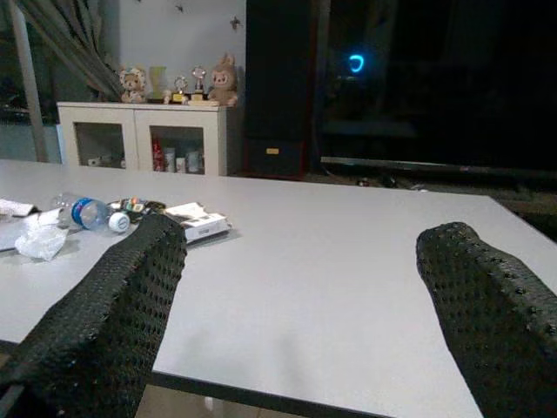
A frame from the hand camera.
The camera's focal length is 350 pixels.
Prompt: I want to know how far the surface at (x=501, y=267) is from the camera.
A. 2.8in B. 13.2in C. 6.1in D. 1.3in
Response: A

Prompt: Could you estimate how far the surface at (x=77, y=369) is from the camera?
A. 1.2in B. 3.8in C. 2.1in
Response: C

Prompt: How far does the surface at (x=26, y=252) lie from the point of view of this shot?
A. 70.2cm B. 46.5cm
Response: B

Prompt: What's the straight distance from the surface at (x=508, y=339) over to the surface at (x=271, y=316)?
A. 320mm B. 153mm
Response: A

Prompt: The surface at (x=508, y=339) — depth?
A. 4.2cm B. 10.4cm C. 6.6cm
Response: C

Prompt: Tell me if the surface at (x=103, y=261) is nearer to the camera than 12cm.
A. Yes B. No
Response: A

